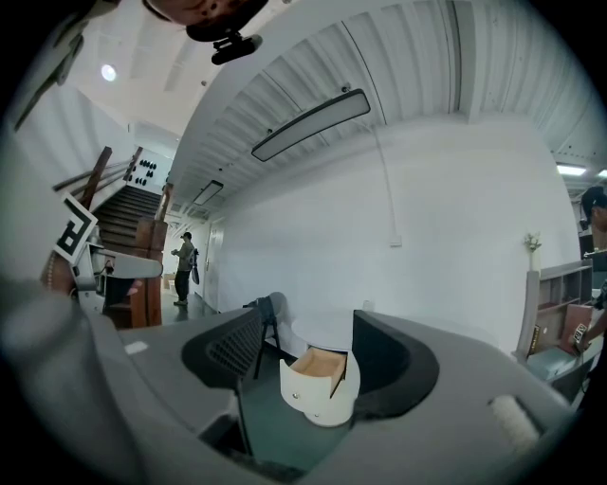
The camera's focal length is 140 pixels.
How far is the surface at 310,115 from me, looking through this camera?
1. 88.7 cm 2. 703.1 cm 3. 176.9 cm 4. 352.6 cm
1

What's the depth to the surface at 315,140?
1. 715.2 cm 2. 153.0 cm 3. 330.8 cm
2

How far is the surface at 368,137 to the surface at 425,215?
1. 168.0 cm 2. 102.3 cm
2

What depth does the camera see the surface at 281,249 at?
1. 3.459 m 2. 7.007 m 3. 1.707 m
3

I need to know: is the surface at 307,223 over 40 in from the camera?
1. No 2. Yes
2

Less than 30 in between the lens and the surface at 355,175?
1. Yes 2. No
2

